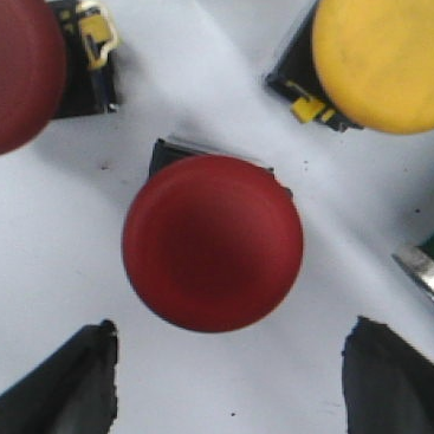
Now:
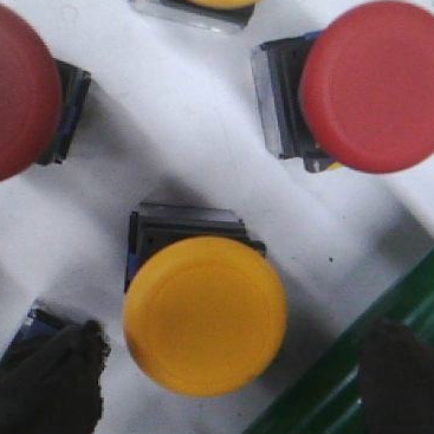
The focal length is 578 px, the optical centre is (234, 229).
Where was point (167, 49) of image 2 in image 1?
out of view
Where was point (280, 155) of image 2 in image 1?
out of view
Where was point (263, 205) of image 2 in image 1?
out of view
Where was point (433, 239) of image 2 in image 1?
out of view
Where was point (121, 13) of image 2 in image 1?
out of view
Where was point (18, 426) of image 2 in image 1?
on the gripper
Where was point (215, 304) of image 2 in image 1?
out of view
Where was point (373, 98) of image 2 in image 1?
out of view
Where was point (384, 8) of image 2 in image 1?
out of view
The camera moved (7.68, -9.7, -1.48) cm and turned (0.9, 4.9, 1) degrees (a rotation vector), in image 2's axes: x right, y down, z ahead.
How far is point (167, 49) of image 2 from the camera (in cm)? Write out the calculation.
Match in image 1: out of view, so can't triangulate
Depth ≈ 19.2 cm
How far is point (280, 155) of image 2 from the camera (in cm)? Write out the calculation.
Match in image 1: out of view, so can't triangulate
Depth ≈ 18.6 cm
